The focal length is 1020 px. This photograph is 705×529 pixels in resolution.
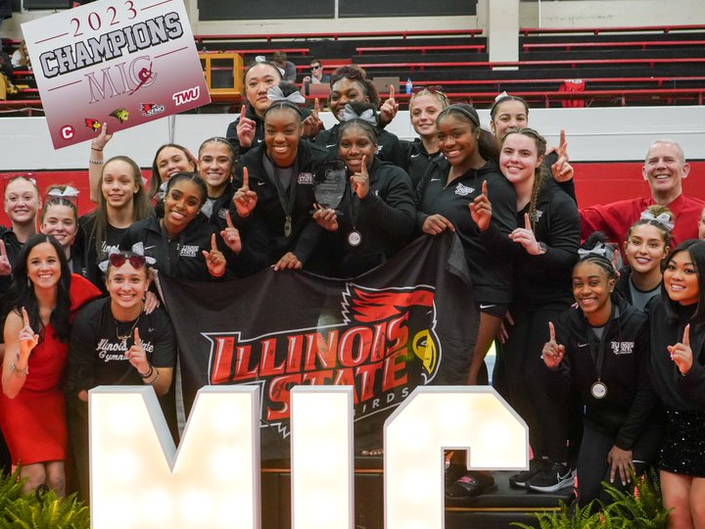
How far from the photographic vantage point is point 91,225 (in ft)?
18.7

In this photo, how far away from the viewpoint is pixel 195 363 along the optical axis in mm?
5152

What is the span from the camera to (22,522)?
472 centimetres

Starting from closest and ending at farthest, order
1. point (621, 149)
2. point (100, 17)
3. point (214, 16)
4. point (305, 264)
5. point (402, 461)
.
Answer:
1. point (402, 461)
2. point (305, 264)
3. point (100, 17)
4. point (621, 149)
5. point (214, 16)

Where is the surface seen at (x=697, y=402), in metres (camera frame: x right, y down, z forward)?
(1.50, 0.60, 4.45)

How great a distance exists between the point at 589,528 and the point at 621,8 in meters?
16.1

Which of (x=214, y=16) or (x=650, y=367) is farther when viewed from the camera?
(x=214, y=16)

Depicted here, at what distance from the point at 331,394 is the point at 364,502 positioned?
29.9 inches

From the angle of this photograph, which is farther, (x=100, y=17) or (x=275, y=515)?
(x=100, y=17)

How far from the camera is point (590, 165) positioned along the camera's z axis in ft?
49.4

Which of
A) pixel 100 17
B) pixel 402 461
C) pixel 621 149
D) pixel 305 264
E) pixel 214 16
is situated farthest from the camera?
pixel 214 16

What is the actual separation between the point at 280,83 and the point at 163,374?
215 cm

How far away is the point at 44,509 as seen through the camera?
4.78 meters

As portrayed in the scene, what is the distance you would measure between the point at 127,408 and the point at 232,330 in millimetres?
725

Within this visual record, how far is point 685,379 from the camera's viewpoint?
4447 mm

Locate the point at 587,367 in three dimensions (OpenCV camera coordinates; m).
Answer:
(1.13, 0.50, 4.91)

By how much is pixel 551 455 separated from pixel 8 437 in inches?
107

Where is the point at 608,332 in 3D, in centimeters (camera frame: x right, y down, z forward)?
(122, 32, 488)

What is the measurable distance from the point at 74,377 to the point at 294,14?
1537 centimetres

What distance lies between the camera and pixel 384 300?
17.0ft

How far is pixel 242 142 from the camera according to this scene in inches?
229

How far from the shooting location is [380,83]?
593 inches
